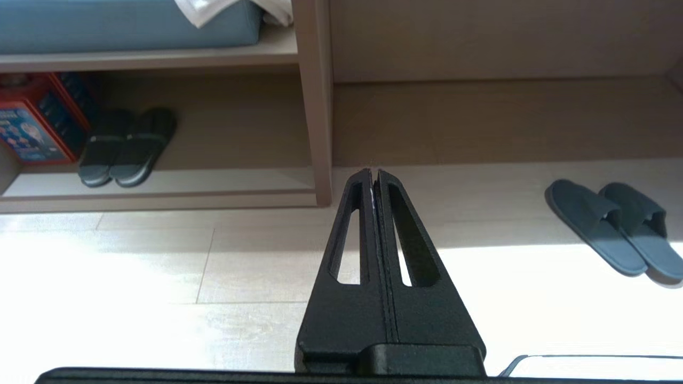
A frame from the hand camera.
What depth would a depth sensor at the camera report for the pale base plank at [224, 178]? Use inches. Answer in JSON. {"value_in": 34.4}
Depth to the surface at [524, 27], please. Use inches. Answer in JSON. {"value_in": 41.8}
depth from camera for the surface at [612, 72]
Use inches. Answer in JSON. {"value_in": 46.2}
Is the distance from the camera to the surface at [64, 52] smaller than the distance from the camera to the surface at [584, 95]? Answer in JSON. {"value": true}
